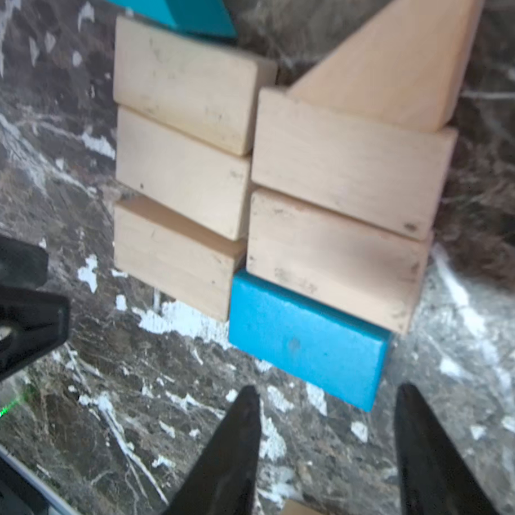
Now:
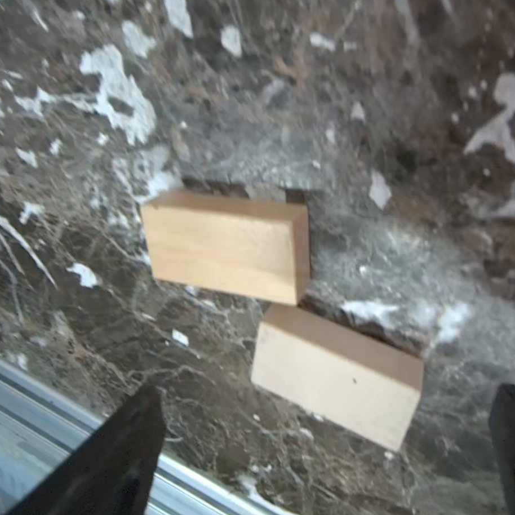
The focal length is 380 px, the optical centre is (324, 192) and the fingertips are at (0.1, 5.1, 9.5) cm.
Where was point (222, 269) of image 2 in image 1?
out of view
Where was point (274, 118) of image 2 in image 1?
[390, 489]
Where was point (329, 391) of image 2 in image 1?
out of view
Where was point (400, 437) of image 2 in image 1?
out of view
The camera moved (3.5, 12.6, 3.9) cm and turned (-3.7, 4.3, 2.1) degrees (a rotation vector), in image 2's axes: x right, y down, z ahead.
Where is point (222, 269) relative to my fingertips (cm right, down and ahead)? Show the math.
Match in image 1: out of view, so can't triangulate
Depth ≈ 13.4 cm
Right of the camera ≈ -3.6 cm
Down from the camera ≈ 2.5 cm
Offset = (right, down, depth) - fingertips = (-3.6, 2.5, 13.4) - (0.1, 5.1, 9.5) = (-3.7, -2.6, 3.9) cm
If I closed now, would that point be between the fingertips? no
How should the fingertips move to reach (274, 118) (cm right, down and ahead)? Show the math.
Match in image 1: (390, 489)
Lens distortion: small, but non-square pixels can throw off triangulation
Depth ≈ 12.6 cm
Right of the camera ≈ -1.7 cm
Down from the camera ≈ -2.3 cm
Offset = (right, down, depth) - fingertips = (-1.7, -2.3, 12.6) - (0.1, 5.1, 9.5) = (-1.8, -7.4, 3.1) cm
If I closed now, would that point be between the fingertips? no
